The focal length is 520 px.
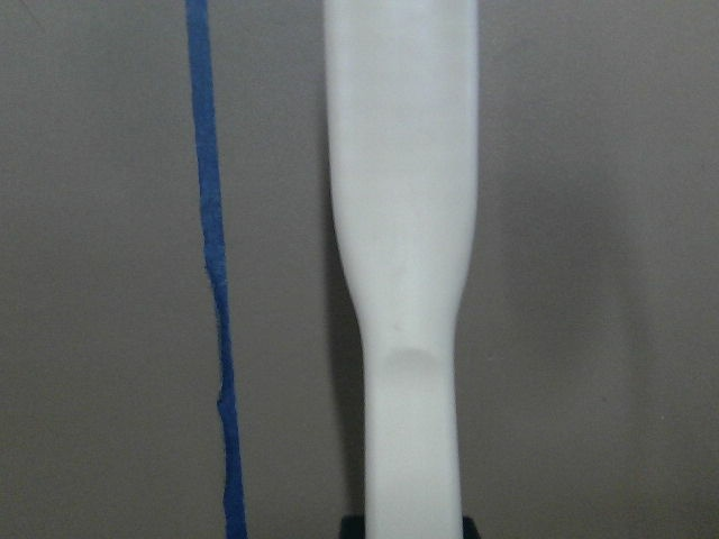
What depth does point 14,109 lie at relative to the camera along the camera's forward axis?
23.4 centimetres

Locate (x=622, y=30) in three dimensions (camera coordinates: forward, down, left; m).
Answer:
(0.230, -0.105, -0.116)

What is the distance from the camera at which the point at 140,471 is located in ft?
0.800

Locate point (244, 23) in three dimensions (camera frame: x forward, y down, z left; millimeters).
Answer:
(231, -109, 52)

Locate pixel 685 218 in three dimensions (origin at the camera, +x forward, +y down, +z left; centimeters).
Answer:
(23.6, -2.2, -14.8)

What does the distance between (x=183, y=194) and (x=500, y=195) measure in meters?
0.144

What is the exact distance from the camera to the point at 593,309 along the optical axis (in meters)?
0.238

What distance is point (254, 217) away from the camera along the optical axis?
0.237m

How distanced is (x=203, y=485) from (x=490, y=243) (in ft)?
0.574

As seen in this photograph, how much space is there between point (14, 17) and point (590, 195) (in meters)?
0.271

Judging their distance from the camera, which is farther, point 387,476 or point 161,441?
point 161,441

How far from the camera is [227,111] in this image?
234mm

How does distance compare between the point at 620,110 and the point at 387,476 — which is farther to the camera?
the point at 620,110

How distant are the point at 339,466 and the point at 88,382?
12.4 centimetres

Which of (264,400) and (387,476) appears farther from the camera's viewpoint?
(264,400)

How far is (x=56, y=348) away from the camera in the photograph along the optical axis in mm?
241

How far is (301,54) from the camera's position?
0.760 feet

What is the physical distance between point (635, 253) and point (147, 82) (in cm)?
23.4

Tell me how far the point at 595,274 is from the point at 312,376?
13.8 cm

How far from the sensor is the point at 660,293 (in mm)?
238

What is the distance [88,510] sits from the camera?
24.5 centimetres
